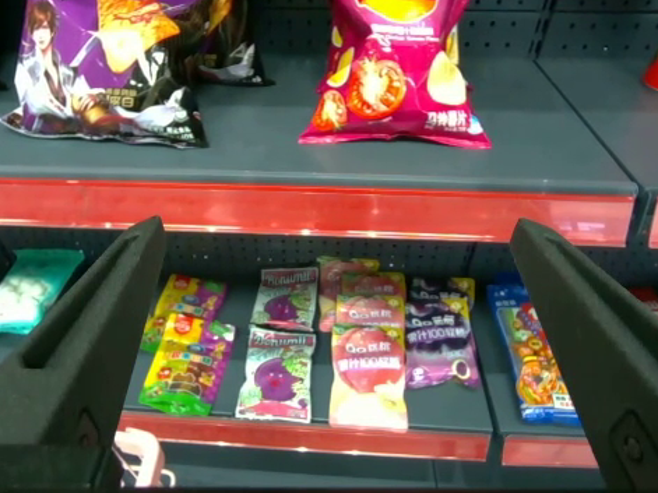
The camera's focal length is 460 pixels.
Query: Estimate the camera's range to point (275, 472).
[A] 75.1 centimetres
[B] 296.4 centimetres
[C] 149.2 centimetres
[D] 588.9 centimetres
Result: [A]
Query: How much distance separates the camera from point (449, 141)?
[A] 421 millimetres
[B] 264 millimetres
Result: [A]
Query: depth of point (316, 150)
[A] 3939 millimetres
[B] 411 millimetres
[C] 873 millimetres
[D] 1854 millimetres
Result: [B]
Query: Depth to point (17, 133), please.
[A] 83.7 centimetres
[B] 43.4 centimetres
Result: [B]
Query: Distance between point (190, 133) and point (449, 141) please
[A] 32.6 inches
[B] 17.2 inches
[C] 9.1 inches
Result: [C]
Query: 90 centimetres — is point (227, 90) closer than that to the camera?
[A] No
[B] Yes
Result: [B]
